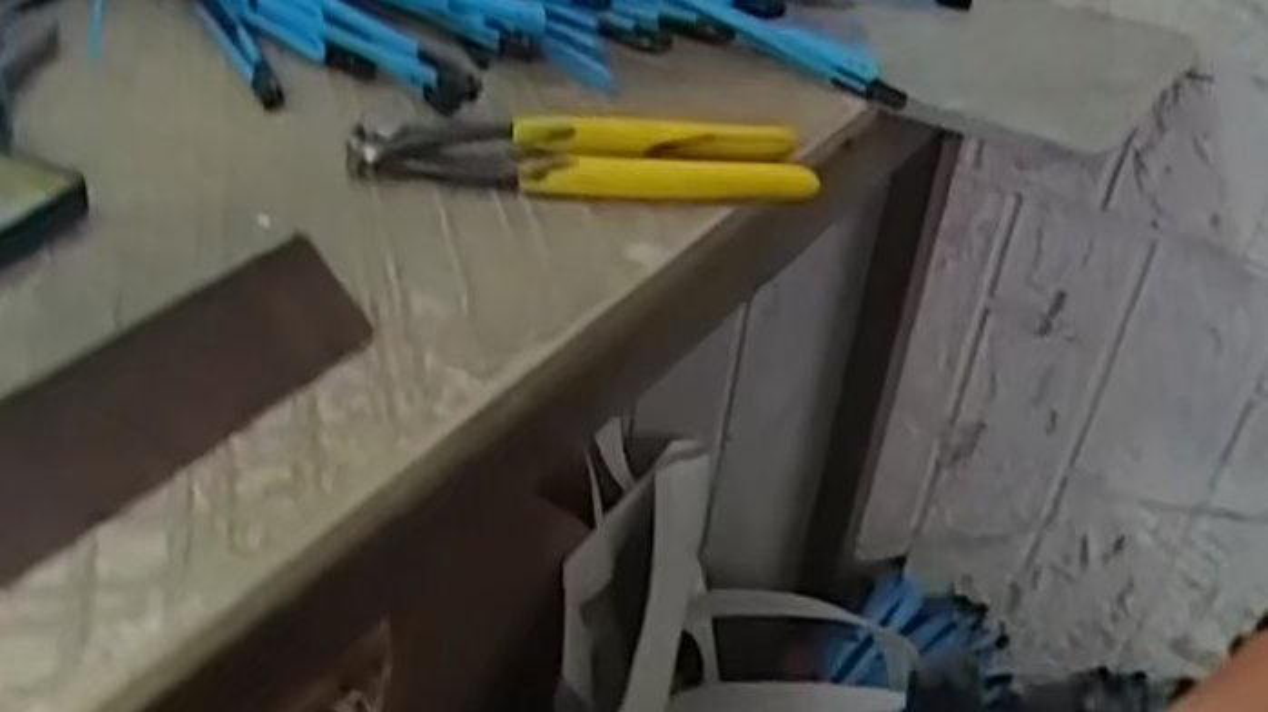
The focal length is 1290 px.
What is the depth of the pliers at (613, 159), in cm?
46.8
